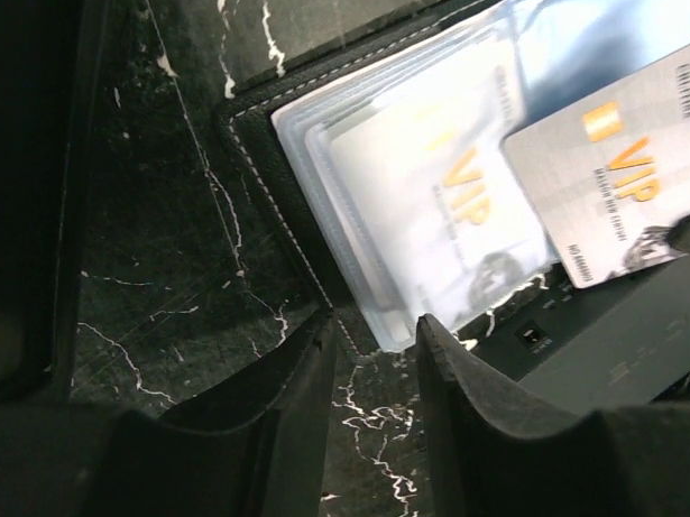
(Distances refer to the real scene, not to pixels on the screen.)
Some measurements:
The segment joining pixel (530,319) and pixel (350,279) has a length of 3.5 inches.
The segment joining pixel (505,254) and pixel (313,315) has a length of 2.7 inches.
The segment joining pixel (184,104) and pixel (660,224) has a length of 6.0 inches.
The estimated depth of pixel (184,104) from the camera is 4.5 inches.
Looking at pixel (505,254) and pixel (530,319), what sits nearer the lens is pixel (505,254).
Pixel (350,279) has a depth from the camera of 5.7 inches.
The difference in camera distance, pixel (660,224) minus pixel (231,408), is 3.2 inches.
